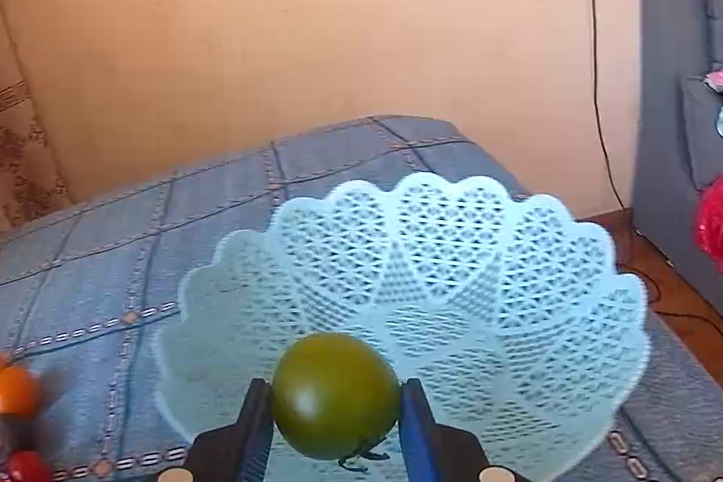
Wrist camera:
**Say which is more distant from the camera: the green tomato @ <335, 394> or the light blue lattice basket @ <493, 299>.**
light blue lattice basket

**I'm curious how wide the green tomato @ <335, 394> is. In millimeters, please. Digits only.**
31

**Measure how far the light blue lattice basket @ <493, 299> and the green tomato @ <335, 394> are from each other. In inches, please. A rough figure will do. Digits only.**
6

